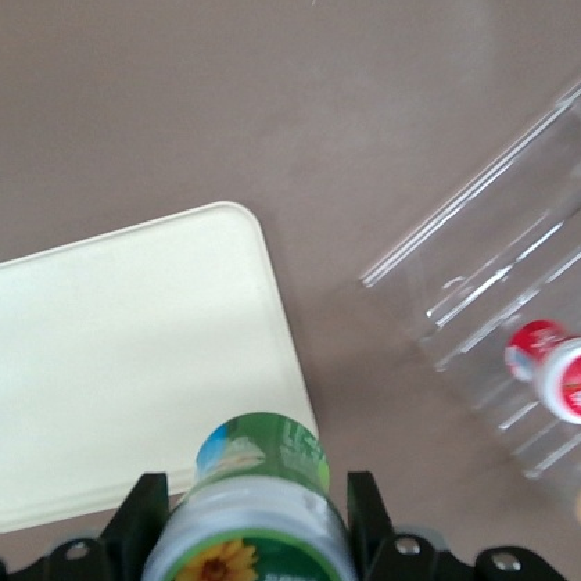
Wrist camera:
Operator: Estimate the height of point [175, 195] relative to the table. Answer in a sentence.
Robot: Its height is 0.000 meters.
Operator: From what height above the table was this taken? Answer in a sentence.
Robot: It's 0.507 meters up.
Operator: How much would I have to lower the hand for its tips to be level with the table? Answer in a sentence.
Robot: I'd estimate 0.364 meters.
